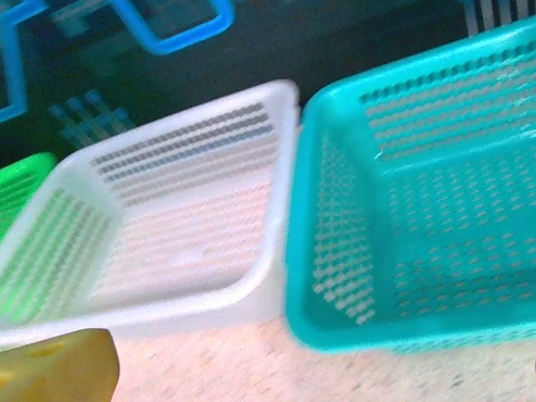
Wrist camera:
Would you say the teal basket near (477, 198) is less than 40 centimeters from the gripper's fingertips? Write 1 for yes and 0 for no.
1

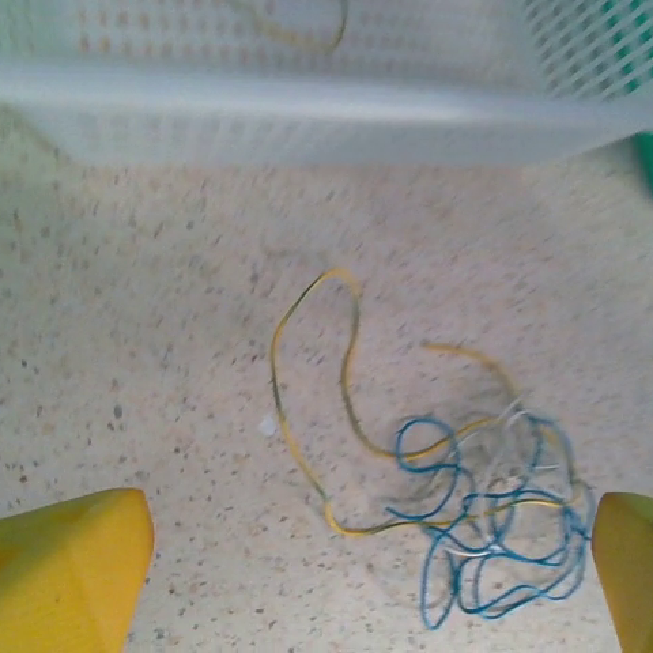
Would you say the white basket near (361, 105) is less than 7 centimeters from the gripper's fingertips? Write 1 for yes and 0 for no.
0

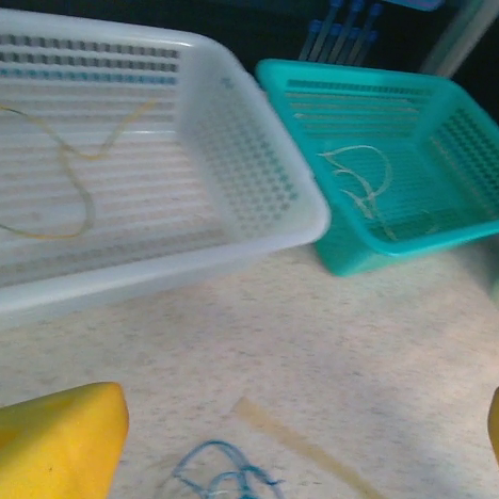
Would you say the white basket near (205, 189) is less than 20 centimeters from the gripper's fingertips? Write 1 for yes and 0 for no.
0

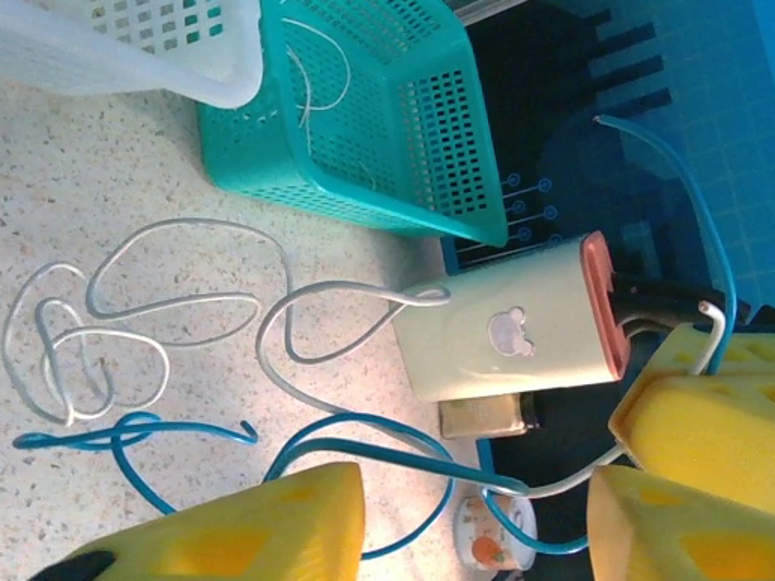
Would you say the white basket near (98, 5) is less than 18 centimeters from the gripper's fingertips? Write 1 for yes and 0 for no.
0

